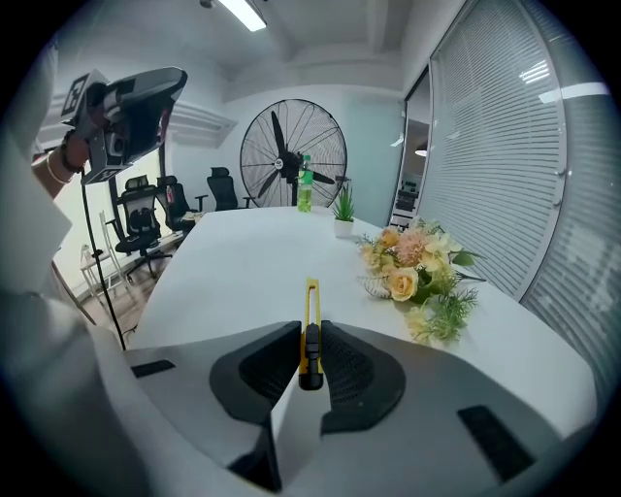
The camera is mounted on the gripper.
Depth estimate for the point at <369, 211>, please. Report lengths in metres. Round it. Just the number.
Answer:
2.17
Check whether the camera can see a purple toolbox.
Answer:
No.
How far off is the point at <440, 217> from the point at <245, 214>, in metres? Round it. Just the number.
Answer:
1.21
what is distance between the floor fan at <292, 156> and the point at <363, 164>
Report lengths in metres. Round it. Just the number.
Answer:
1.51
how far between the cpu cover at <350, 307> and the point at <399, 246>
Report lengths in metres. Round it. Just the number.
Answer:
No cpu cover in view.
